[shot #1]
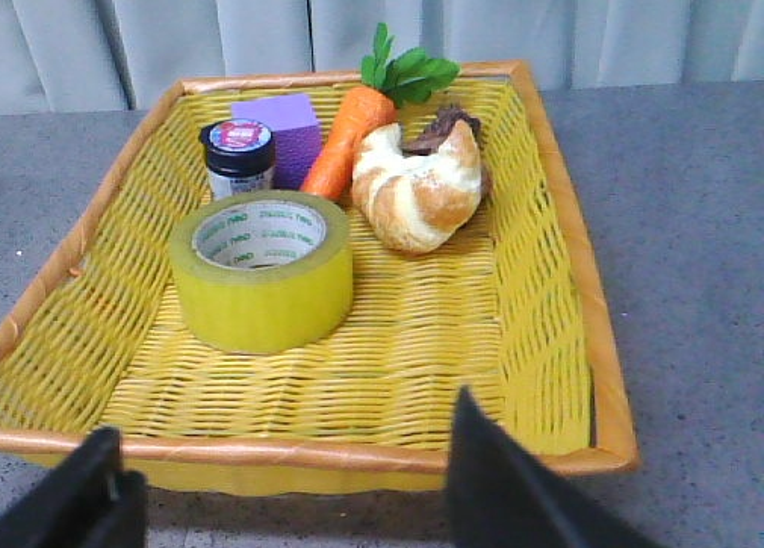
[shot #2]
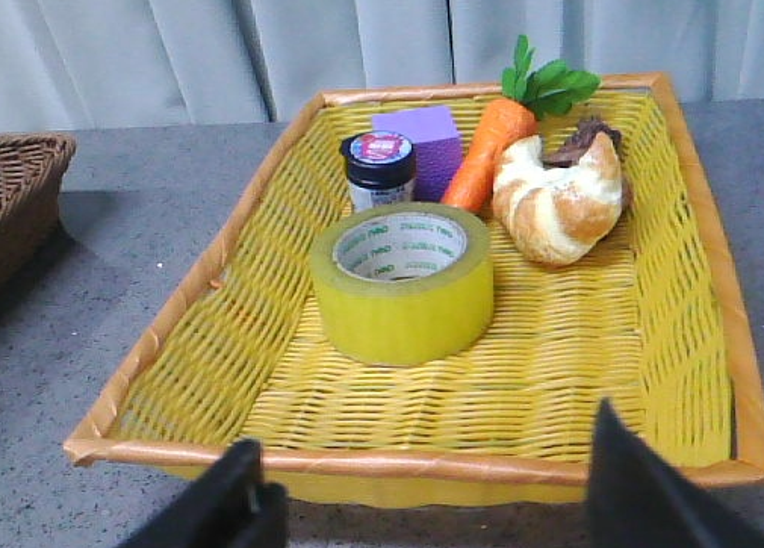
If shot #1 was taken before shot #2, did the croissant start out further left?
Yes

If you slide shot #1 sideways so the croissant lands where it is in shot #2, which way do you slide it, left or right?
Right

